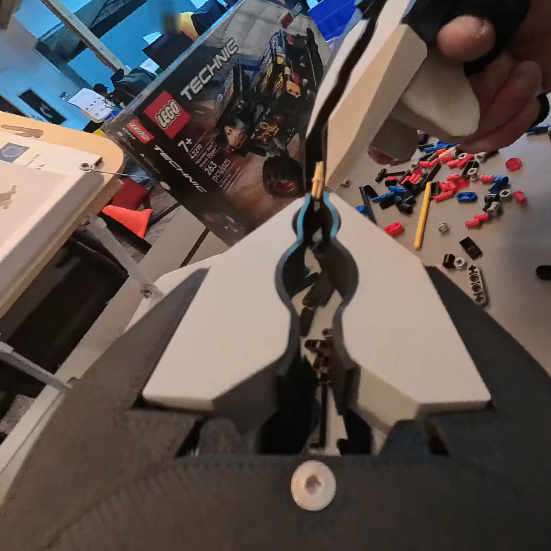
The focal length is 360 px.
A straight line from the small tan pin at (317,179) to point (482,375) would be 9.3 cm long.
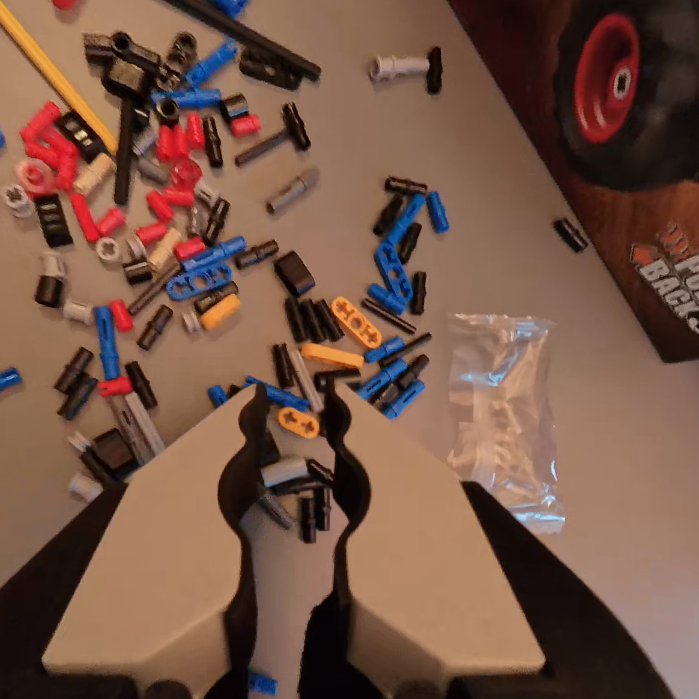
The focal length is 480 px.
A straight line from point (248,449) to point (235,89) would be 14.8 cm long.
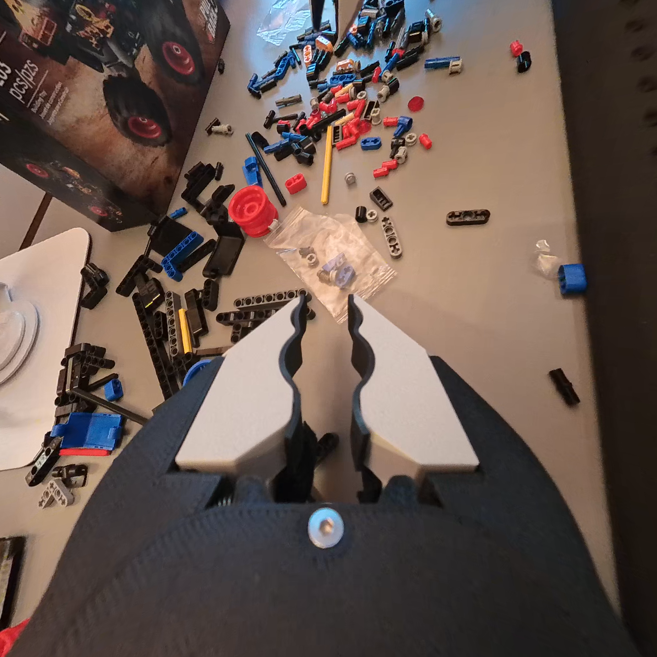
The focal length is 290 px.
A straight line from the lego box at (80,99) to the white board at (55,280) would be 16.9 cm long.
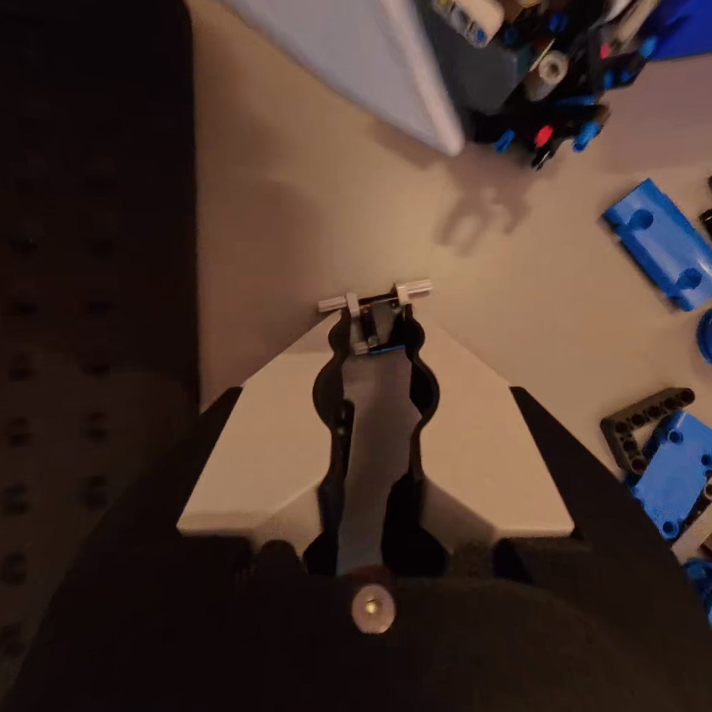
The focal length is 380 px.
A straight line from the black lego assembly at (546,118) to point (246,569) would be 16.8 cm long.
